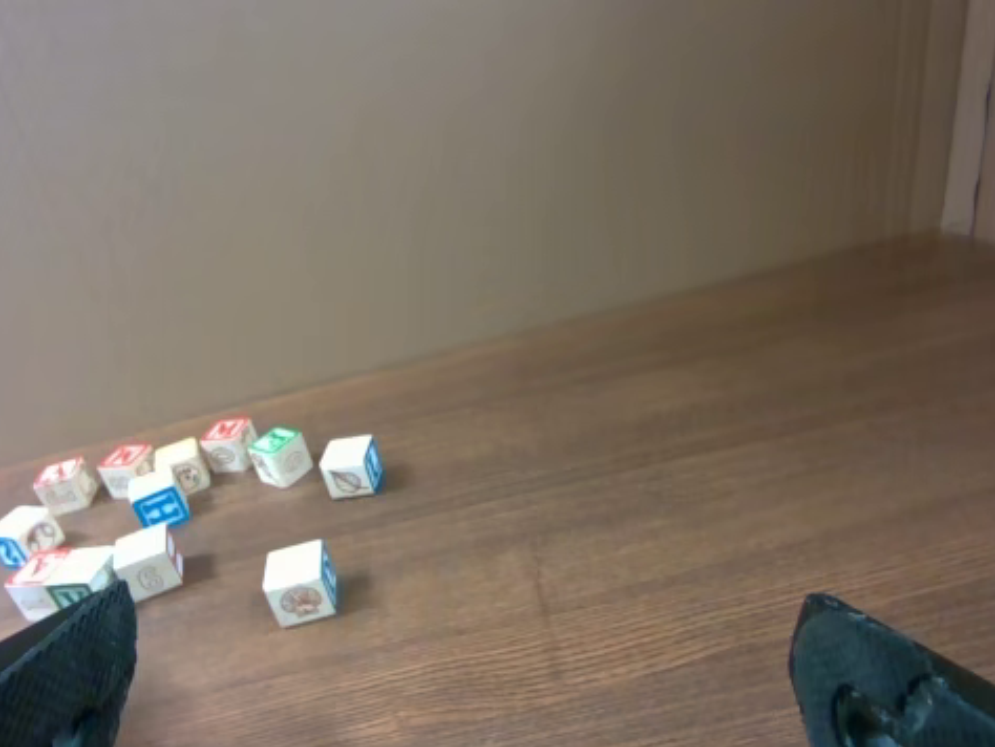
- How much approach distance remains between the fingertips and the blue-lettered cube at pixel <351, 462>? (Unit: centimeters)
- 30.7 cm
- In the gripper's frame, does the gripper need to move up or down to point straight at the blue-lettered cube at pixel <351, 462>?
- down
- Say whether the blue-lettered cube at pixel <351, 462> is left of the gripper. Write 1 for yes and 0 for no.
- 1
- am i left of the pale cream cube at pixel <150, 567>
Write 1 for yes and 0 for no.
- 0
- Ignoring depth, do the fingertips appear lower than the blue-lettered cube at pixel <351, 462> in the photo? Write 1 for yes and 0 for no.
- 1
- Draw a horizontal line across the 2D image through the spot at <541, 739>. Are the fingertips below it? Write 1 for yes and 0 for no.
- 0
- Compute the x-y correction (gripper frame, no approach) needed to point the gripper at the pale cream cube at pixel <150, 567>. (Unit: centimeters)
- left: 18.5 cm and down: 19.6 cm
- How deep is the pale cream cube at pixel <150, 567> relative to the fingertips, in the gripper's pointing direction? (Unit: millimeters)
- 241 mm
